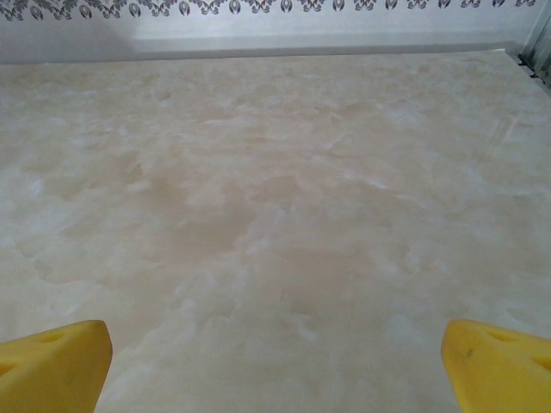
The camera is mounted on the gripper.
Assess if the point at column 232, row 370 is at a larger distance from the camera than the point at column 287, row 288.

No.

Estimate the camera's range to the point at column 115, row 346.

17.3 cm.

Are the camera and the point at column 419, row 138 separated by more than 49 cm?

No.

